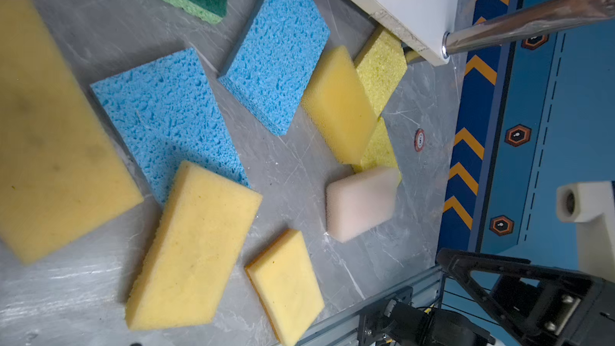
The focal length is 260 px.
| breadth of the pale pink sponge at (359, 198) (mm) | 79 |
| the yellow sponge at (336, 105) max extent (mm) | 119 |
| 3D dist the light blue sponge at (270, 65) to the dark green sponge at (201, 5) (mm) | 69 |
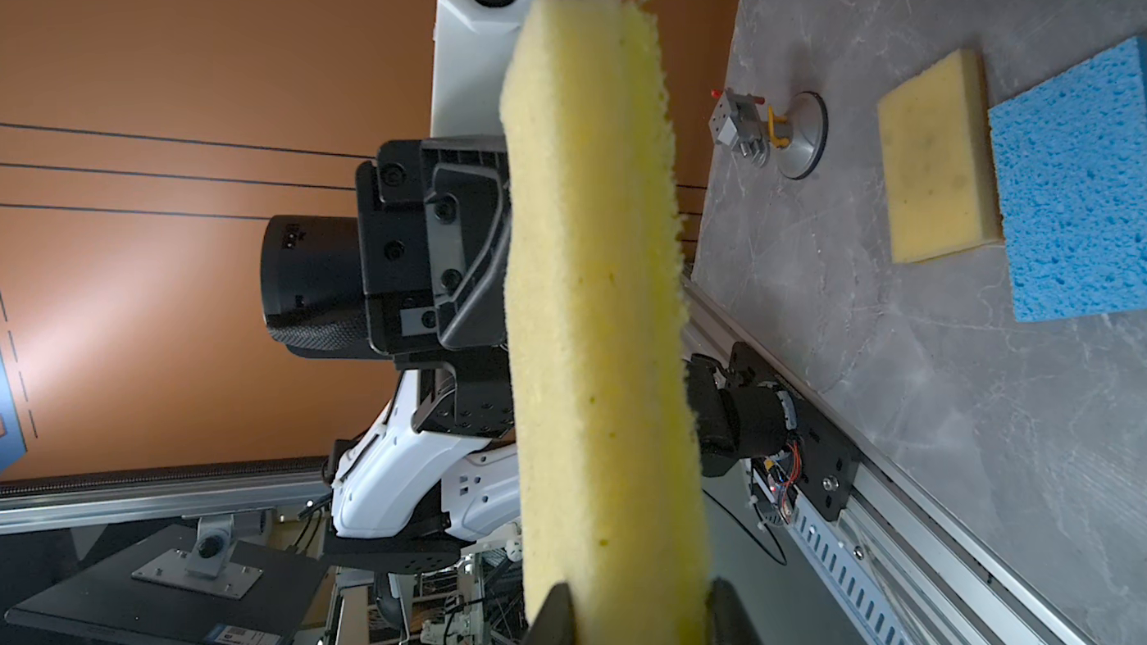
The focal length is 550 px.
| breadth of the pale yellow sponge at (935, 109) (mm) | 68 |
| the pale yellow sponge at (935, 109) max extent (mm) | 114 |
